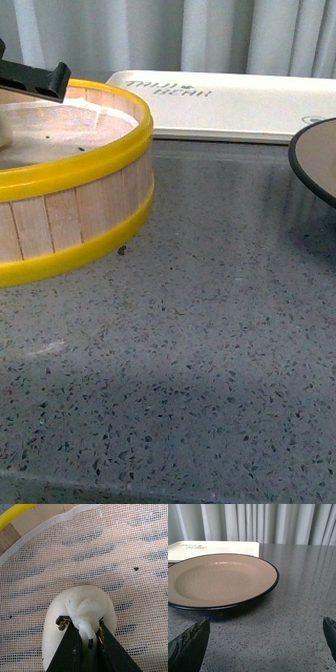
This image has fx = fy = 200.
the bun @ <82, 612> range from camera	9 cm
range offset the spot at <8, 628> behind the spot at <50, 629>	2 cm
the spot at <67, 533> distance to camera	14 cm
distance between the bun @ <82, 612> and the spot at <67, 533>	7 cm
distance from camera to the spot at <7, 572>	13 cm
